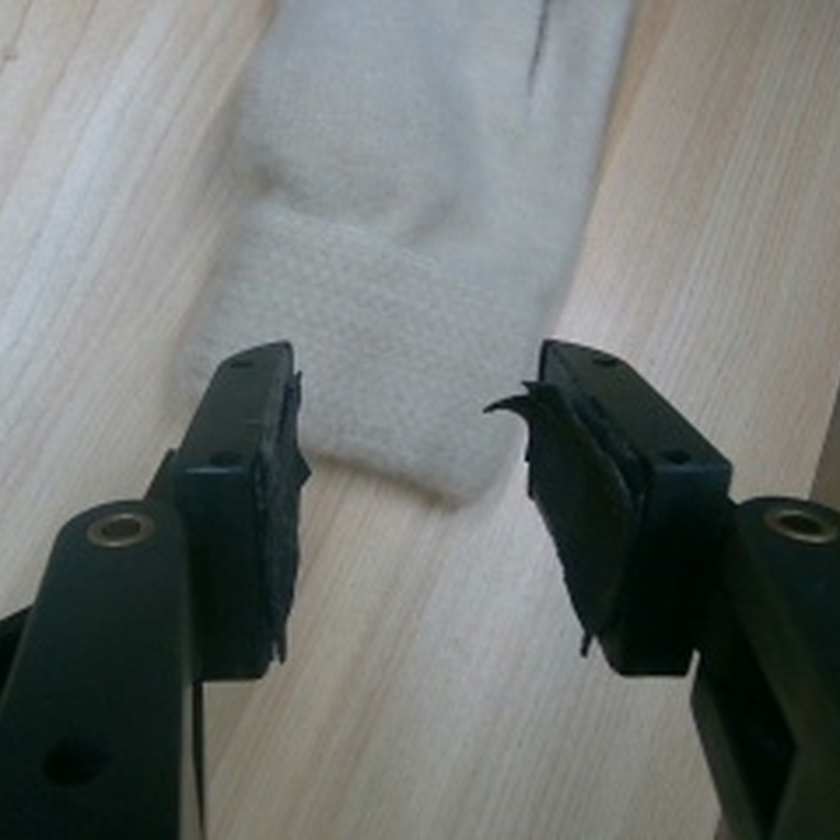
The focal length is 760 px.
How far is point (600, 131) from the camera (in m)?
0.213
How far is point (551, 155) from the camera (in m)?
0.209
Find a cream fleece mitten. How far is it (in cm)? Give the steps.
Location: (425, 103)
Edge pixels: (263, 188), (571, 258)
Apparent size = √((571 − 263)² + (258 − 188)²) = 316 px
True size ≈ 8.3 cm
Distance from the camera = focal length × true size ÷ apparent size = 760 × 8.3 ÷ 316 = 20.0 cm
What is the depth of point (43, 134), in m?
0.187
